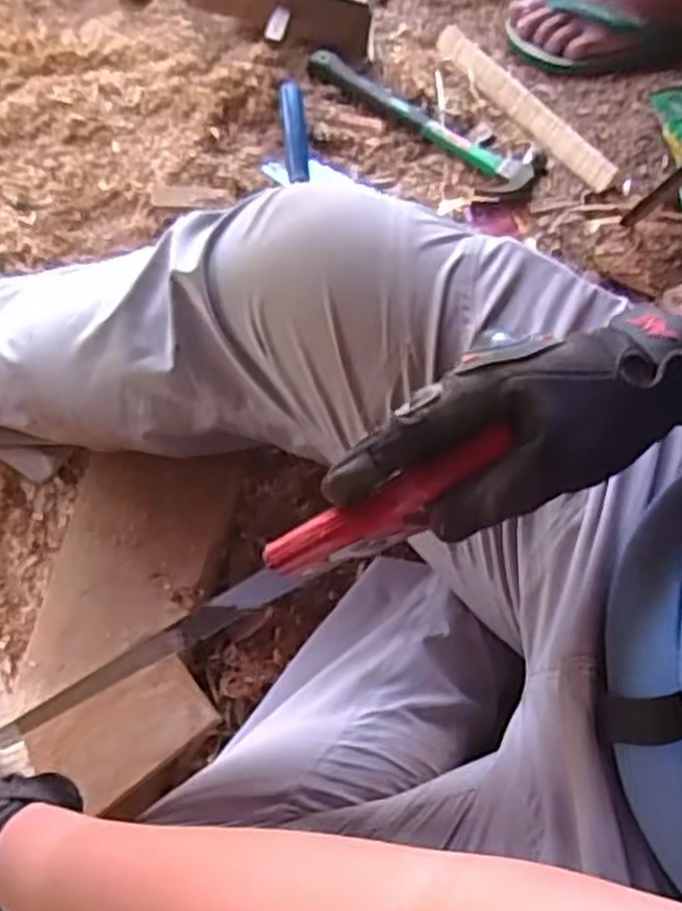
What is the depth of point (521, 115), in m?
0.86
